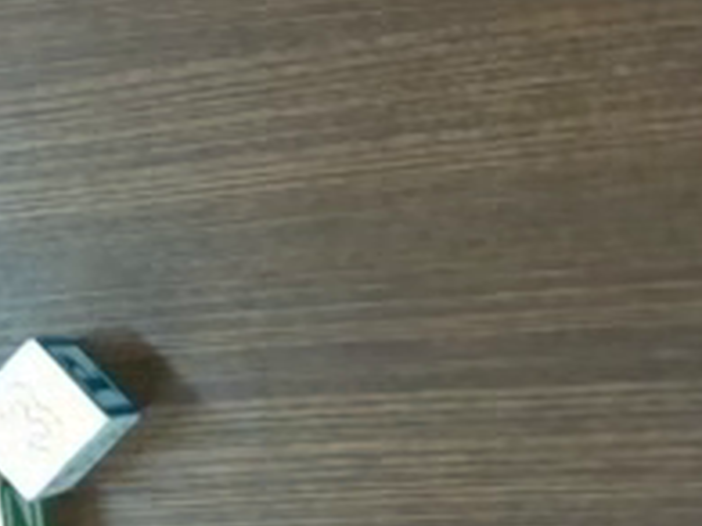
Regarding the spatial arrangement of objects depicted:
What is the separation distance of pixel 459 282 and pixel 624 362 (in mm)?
46

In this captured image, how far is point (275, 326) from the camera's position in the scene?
31.2 centimetres

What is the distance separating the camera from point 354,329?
0.310 m

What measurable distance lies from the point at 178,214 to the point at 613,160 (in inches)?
4.53

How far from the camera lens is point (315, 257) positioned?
31.2cm

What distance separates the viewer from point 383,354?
30.8 centimetres

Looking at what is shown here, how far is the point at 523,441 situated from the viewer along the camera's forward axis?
0.992 ft

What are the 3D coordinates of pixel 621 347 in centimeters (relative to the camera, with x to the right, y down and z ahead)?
(6.8, 2.2, 30.2)

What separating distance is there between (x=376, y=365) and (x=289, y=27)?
94 millimetres

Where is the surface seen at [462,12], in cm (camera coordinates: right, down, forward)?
(2.8, -6.5, 31.3)

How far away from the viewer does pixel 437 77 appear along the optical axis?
0.312m

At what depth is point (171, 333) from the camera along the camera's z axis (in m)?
0.315

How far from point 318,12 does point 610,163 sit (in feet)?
0.283

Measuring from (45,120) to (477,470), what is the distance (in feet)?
0.498

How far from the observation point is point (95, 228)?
1.049ft

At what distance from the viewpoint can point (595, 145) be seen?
0.306 meters

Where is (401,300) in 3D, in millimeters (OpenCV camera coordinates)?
(13, 10, 309)

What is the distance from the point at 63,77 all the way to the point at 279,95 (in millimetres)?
62
